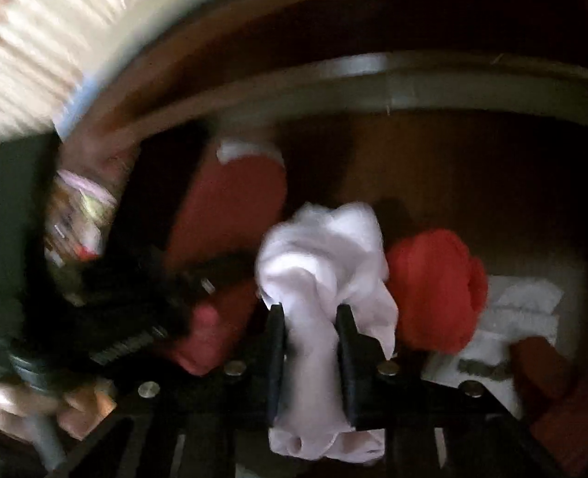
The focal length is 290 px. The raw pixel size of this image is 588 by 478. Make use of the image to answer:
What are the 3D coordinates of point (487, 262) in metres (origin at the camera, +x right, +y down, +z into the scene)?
(0.116, 0.014, 0.142)

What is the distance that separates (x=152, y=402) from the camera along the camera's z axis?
0.188 ft

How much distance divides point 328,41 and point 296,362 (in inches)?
4.50

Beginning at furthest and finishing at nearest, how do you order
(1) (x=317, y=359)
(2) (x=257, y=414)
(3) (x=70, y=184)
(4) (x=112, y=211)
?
(3) (x=70, y=184) → (4) (x=112, y=211) → (1) (x=317, y=359) → (2) (x=257, y=414)

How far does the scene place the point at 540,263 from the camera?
0.123 metres

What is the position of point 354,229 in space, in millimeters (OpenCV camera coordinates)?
(26, -4, 123)

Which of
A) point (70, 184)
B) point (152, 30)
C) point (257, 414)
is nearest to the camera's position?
point (257, 414)

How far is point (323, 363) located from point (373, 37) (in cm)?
11.4

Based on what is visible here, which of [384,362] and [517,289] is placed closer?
[384,362]

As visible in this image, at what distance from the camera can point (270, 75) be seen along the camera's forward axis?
0.374 ft

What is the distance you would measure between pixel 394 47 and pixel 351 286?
0.094 metres

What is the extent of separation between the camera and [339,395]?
0.261ft

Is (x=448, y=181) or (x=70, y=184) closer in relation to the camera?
(x=448, y=181)

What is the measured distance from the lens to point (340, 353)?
89 millimetres

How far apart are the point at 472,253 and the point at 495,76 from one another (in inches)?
4.78

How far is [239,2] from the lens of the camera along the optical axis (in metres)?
0.076

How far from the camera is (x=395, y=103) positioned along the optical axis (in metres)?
0.195

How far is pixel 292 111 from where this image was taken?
9.65 inches

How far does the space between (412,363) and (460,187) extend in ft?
0.383

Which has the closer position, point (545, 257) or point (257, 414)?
point (257, 414)

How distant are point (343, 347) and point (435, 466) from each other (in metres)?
0.052

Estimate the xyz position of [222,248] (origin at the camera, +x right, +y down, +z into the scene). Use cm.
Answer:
(-4.1, 0.5, 15.8)

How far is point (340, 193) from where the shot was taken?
20.7 cm
